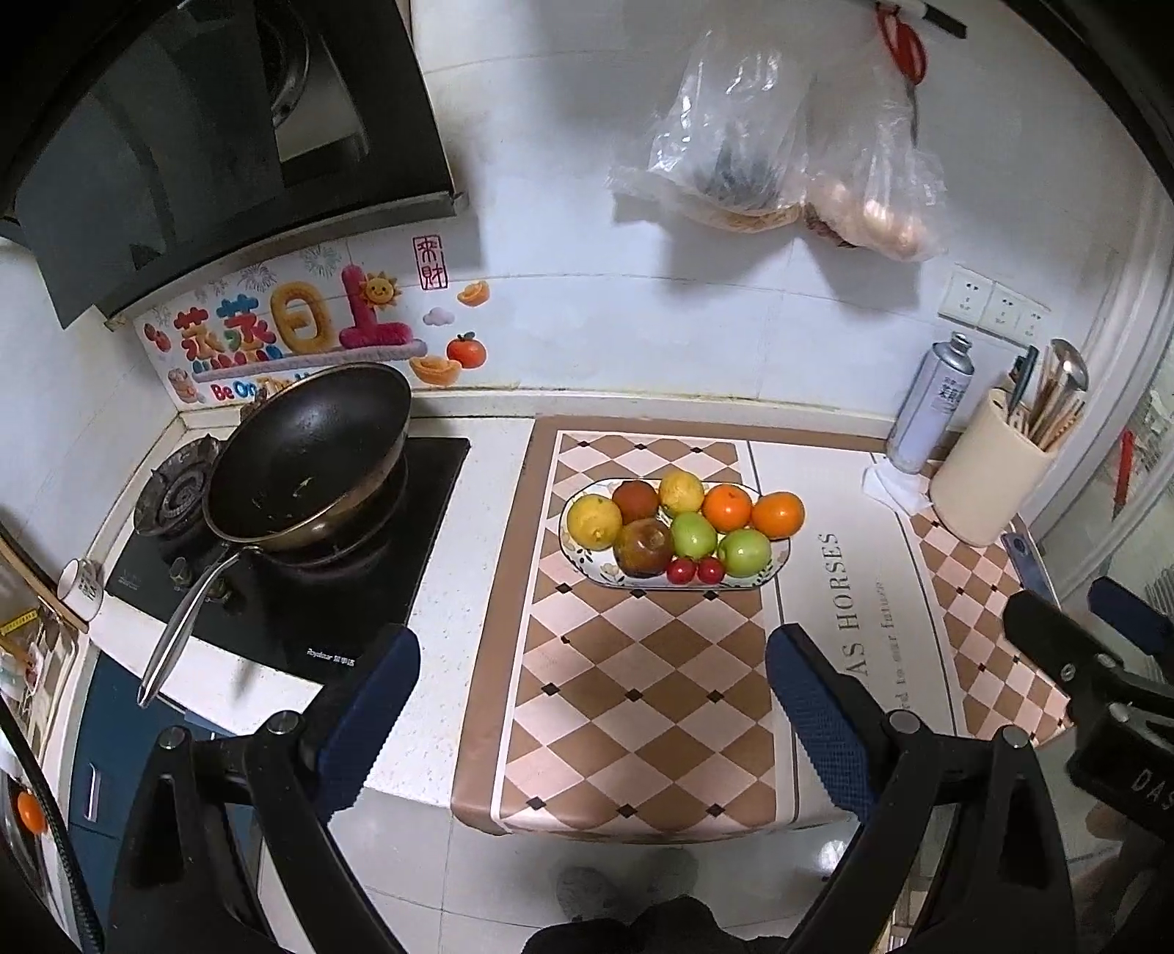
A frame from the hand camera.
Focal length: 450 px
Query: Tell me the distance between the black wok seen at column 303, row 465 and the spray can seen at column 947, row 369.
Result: 37.0 inches
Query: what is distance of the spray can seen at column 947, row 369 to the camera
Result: 18.7 inches
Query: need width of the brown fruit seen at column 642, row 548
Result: 2.5 inches
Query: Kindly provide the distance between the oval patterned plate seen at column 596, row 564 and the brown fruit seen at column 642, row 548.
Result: 2.9 inches
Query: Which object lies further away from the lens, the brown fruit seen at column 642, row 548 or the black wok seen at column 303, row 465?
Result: The black wok
